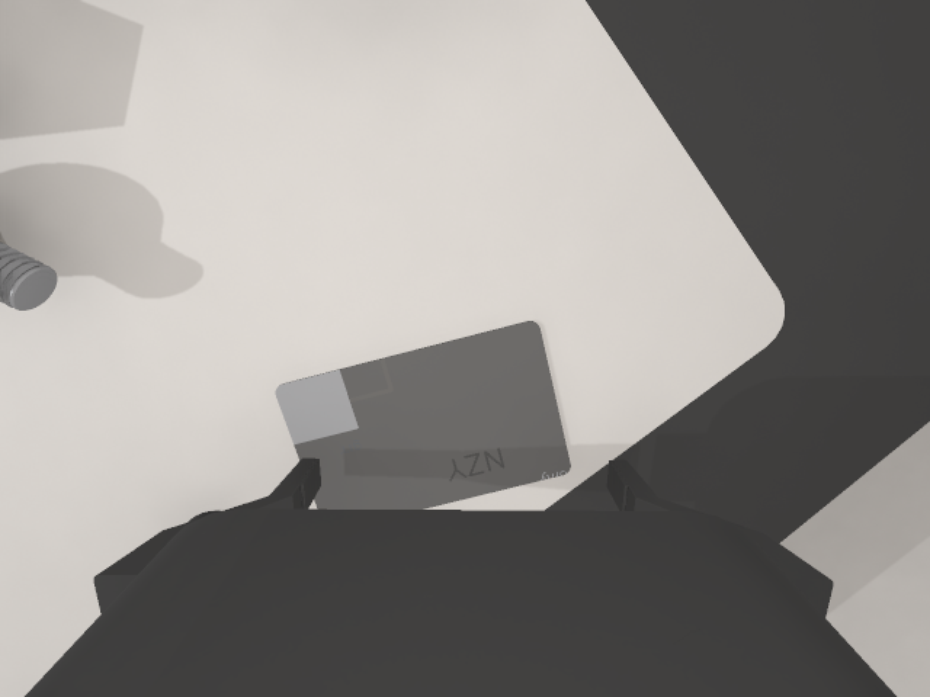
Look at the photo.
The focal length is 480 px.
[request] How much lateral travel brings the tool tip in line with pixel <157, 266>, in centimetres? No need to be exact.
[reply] Left by 9cm.
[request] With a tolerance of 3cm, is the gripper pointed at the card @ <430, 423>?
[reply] Yes.
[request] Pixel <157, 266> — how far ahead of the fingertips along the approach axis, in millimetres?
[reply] 8mm.
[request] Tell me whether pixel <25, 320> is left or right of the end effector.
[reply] Left.
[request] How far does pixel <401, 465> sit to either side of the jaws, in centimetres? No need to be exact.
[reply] Left by 2cm.
